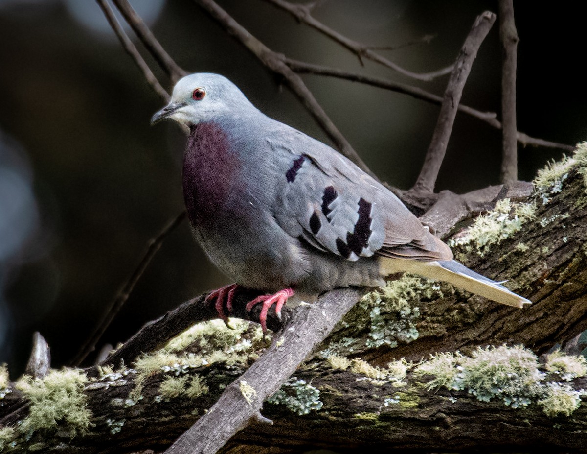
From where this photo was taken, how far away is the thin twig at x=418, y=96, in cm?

56.3

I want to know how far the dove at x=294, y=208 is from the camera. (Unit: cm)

42.0

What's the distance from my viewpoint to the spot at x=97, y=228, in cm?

62.6

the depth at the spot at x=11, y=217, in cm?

59.1

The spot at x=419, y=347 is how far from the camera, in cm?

48.2

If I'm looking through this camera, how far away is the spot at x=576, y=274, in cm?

45.7

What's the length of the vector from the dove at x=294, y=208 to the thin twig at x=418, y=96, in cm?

18.1

